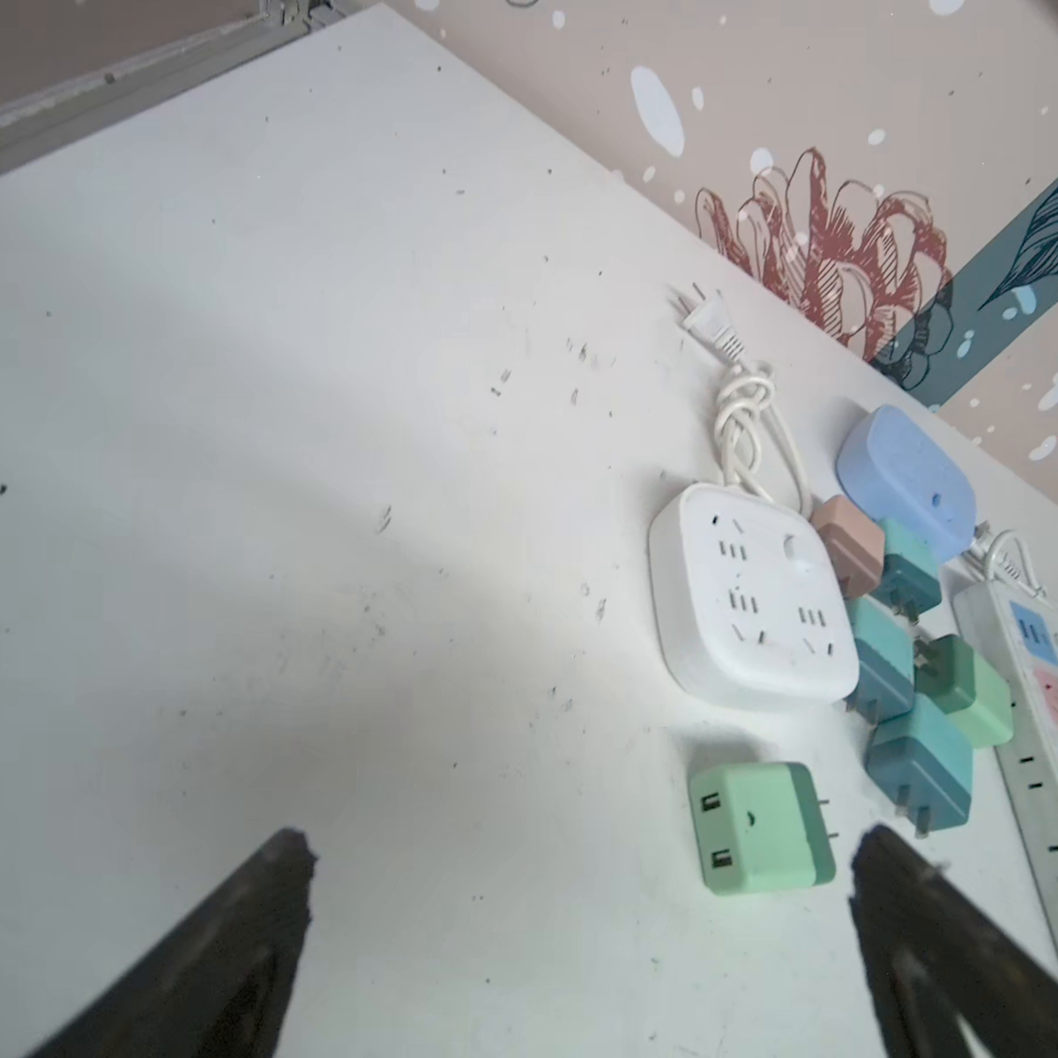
In physical terms, which is narrower: the light green plug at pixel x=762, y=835 or the white square socket block at pixel x=750, y=611? The light green plug
In image coordinates, must the white square socket block at pixel x=750, y=611 move up or down to reach the light green plug? Down
